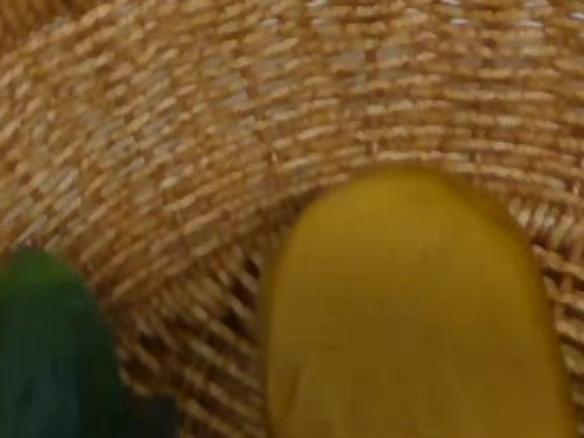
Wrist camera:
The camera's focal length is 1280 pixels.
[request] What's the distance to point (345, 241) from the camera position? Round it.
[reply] 20 cm
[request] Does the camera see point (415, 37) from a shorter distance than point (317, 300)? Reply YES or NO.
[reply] NO
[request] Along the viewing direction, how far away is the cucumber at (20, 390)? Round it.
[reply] 22 cm
